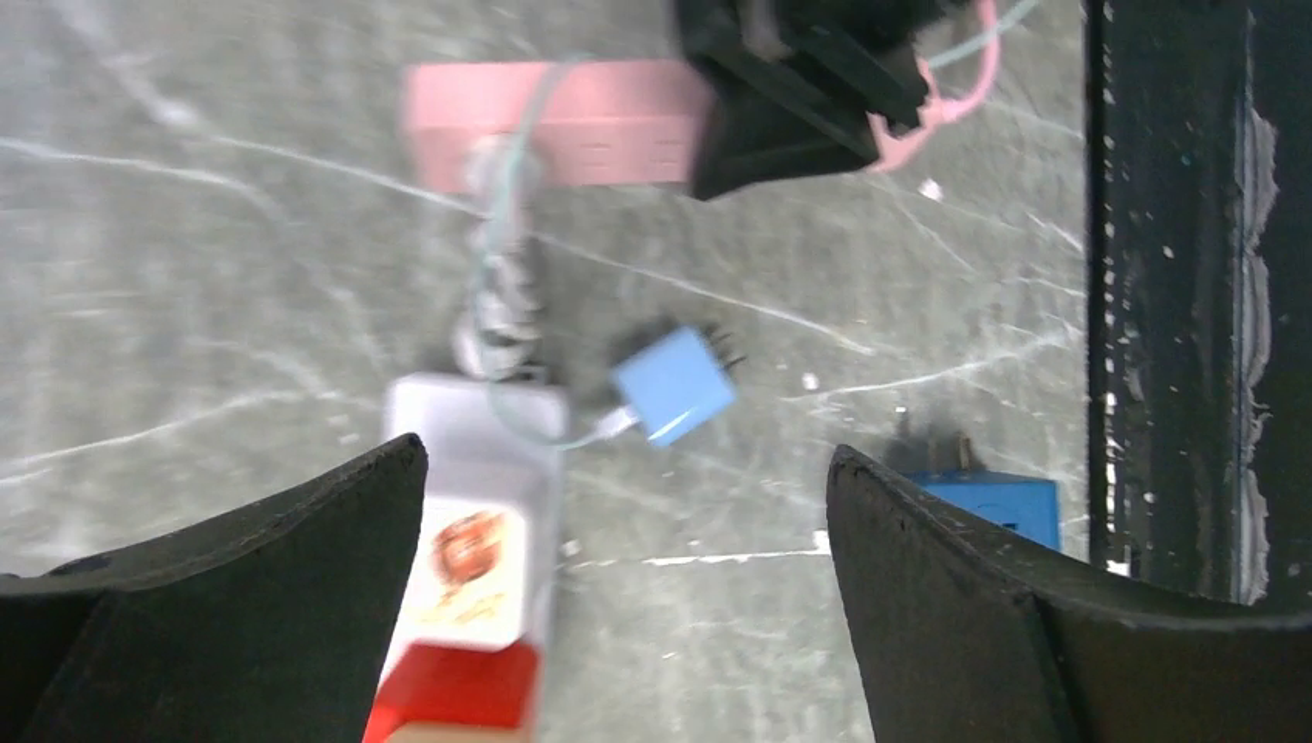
Is the width of the plug at (672, 383) above 19mm? (Y/N)
Answer: Y
Work out how far the pink block at (616, 132) is from the plug at (672, 383).
Answer: approximately 107mm
Which would the camera see as farther away: the plug at (672, 383) or the pink block at (616, 132)?
Answer: the plug
